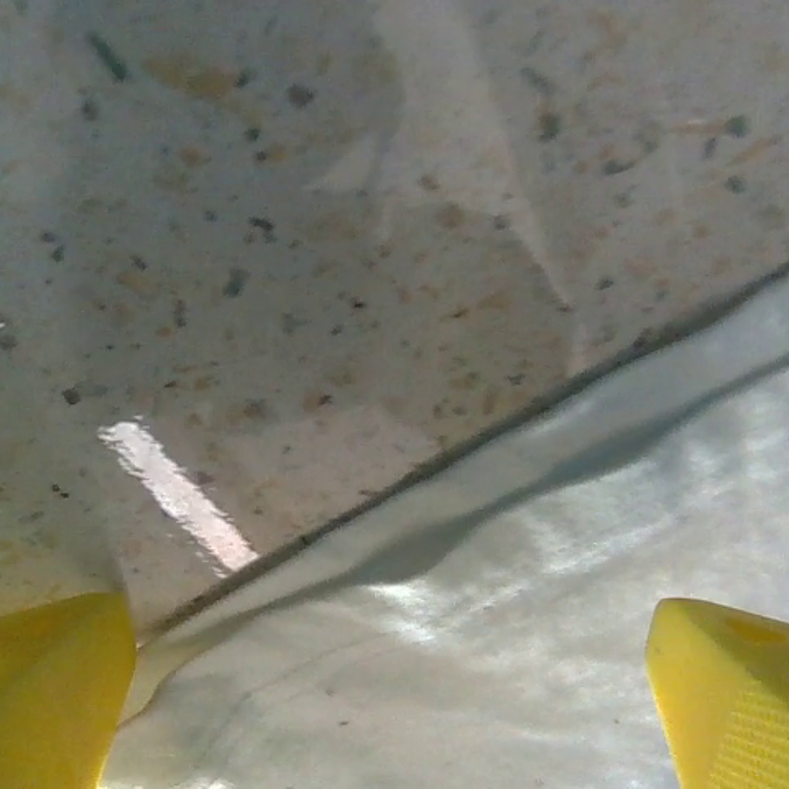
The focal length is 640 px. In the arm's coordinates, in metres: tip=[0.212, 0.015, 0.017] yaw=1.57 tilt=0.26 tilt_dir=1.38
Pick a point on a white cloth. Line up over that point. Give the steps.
White cloth: pixel (454, 640)
Spot straight below the gripper: (372, 579)
Offset right in the picture ≈ 0.015 m
Offset up in the picture ≈ -0.019 m
Picture right, in the arm's axes = (cos(yaw), sin(yaw)) = (cos(1.57), sin(1.57)) = (0.001, 1.000)
Picture up, in the arm's axes = (-sin(yaw), cos(yaw)) = (-1.000, 0.001)
Move = offset right · picture right + offset up · picture up = 0.015 · (0.001, 1.000) + (-0.019) · (-1.000, 0.001) = (0.019, 0.015) m
Goal = tip + move = (0.212, 0.015) + (0.019, 0.015) = (0.231, 0.030) m
Length of the move = √(0.019² + 0.015²) = 0.024 m
Lined up already (within 0.02 m)? 0.024 ≥ 0.02, so no
